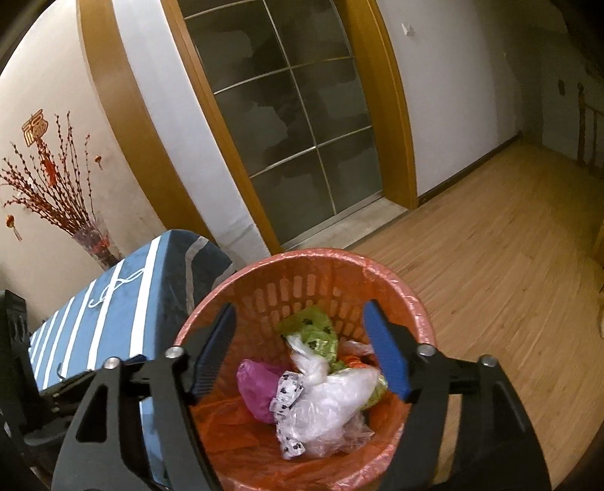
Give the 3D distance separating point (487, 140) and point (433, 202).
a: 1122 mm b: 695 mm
a
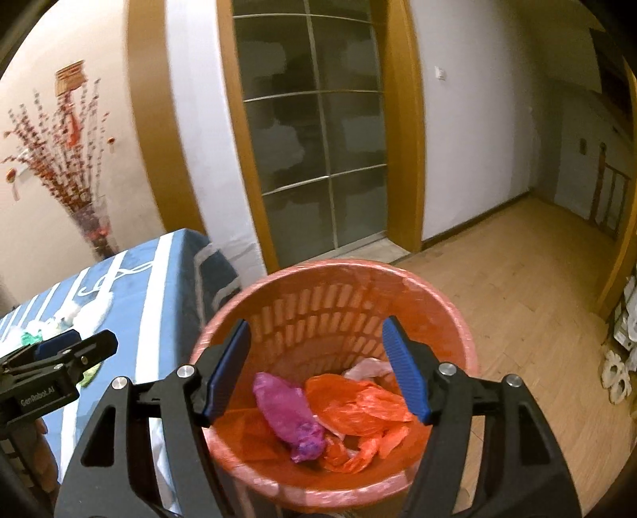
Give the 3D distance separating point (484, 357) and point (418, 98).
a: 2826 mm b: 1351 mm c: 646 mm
b
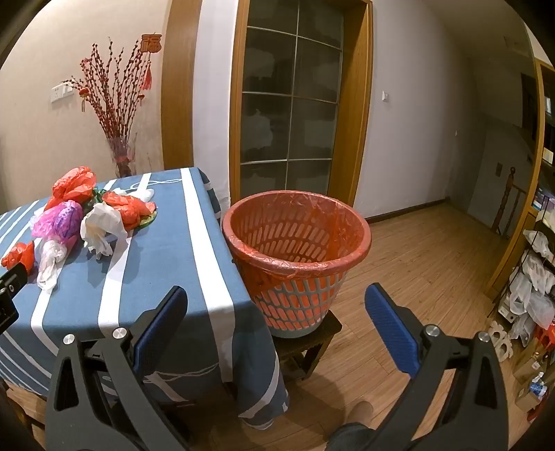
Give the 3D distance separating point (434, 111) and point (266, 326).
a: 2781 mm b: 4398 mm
a
